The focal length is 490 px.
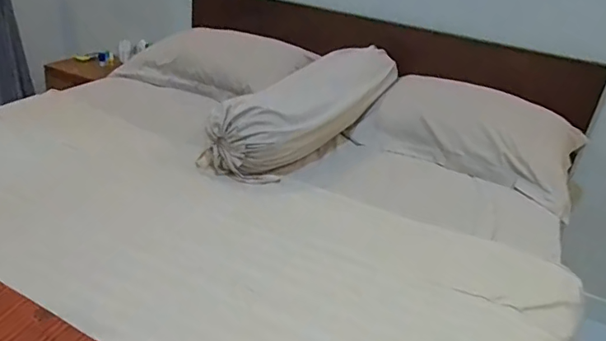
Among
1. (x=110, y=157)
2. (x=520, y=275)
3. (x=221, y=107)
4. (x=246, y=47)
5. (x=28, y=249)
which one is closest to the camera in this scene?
(x=520, y=275)

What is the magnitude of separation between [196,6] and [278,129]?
4.162 feet

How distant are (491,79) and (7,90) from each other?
2.29 meters

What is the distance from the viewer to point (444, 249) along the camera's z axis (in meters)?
1.09

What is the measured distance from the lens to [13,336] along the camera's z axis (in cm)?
68.8

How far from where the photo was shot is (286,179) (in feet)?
4.10

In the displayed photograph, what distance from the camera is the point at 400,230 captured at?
114.3 centimetres

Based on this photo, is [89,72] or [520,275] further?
[89,72]

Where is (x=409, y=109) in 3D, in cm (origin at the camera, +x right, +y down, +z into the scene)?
(32.5, -18.7, 148.2)

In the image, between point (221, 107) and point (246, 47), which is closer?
point (221, 107)

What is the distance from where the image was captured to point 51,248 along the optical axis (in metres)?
1.41

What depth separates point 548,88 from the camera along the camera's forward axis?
218.5 centimetres

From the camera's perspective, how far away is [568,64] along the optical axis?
215.1cm

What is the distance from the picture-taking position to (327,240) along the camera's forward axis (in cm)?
105.9

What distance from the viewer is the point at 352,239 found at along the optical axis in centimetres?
108.0

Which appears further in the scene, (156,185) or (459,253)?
(156,185)

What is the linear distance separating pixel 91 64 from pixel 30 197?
1307mm

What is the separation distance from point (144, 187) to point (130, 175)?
6.9 centimetres

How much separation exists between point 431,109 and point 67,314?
1108mm

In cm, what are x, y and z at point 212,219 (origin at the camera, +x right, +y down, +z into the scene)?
(-19.0, 10.2, 101.4)

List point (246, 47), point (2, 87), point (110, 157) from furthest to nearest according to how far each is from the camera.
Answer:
point (2, 87) > point (246, 47) > point (110, 157)

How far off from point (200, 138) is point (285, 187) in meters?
0.62

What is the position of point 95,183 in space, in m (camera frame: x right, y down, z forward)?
(-0.625, 0.039, 1.467)
